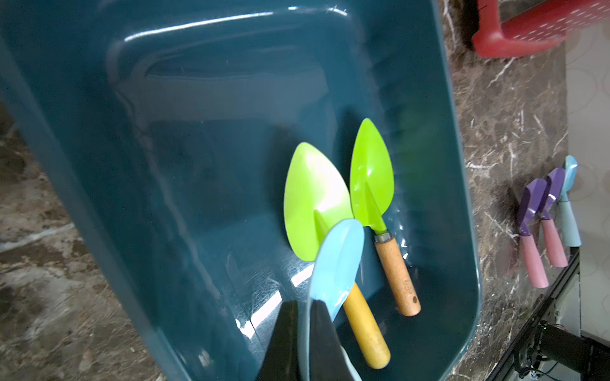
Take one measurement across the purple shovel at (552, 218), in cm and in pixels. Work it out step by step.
True span ≈ 20.2 cm
Endpoints: (551, 172), (553, 265)
Span in the image = √((553 - 551)² + (265 - 172)²) = 93 px
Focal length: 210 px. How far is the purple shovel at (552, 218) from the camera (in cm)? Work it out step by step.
Depth = focal length · true span / span in the image = 210 · 20.2 / 93 = 45.6 cm
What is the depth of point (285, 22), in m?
0.18
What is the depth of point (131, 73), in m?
0.14
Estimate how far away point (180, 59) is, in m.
0.15
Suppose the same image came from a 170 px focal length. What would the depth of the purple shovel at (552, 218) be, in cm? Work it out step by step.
Depth = focal length · true span / span in the image = 170 · 20.2 / 93 = 36.9 cm
